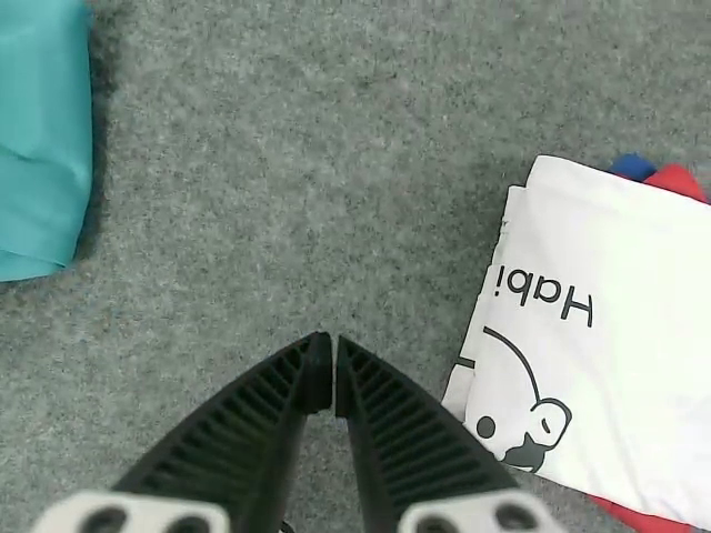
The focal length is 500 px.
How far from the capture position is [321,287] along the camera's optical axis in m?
0.285

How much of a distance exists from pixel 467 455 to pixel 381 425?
0.018 meters

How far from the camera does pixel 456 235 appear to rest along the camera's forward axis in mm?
297

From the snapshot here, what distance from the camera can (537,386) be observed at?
26.9cm

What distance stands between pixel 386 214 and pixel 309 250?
4.9 cm

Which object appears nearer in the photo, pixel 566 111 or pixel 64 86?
pixel 64 86

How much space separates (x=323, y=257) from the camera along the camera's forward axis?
0.285m

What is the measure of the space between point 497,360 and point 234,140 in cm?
18.8

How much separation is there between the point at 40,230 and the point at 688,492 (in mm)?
355

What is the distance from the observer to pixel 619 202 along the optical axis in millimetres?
272

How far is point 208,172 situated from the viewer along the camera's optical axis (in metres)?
0.278

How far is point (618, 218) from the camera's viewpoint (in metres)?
0.272

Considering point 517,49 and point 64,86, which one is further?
point 517,49

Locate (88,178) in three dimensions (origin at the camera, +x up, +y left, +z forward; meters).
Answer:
(0.043, 0.133, 0.256)

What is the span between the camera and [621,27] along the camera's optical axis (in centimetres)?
32.0

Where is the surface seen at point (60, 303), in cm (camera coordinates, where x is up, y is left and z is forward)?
(-2.1, 15.3, 26.6)
